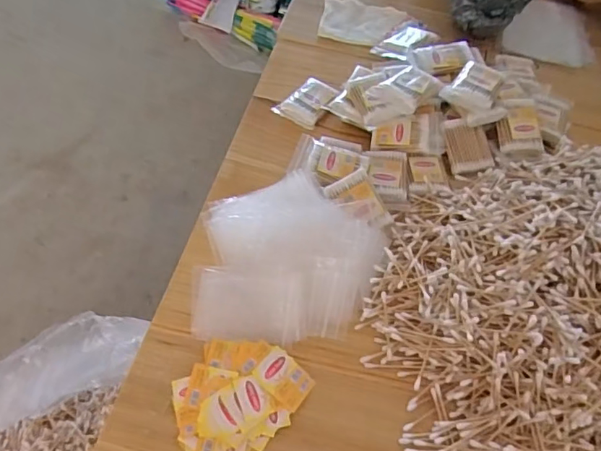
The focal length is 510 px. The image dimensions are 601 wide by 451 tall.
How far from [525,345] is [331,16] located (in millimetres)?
569

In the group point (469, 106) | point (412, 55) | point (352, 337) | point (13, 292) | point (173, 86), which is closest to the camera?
point (352, 337)

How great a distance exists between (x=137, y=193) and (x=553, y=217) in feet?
3.08

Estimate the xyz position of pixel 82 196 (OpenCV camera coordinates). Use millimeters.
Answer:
(-515, -67, 1188)

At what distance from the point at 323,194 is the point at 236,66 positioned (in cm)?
102.7

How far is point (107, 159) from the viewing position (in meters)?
1.26

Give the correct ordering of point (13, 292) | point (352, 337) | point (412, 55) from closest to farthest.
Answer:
point (352, 337), point (412, 55), point (13, 292)

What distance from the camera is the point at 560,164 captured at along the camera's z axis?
0.58 meters

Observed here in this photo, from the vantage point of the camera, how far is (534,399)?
448 mm

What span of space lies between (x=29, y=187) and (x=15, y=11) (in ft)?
2.37

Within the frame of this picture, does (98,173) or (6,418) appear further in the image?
(98,173)

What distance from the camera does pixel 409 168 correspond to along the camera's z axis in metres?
0.61

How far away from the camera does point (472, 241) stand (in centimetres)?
53.0

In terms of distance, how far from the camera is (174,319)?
49.9 centimetres

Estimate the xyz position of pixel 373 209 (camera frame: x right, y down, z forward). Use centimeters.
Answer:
(8.0, -1.7, 55.9)

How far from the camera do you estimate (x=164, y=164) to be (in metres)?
1.24

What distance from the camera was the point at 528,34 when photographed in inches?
32.47

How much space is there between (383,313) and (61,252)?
0.85 metres

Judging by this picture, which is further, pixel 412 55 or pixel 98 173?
pixel 98 173

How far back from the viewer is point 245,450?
431 mm

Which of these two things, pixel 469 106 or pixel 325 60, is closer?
pixel 469 106

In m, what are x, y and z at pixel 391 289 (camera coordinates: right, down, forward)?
(0.094, 0.066, 0.521)

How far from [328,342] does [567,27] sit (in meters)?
0.68
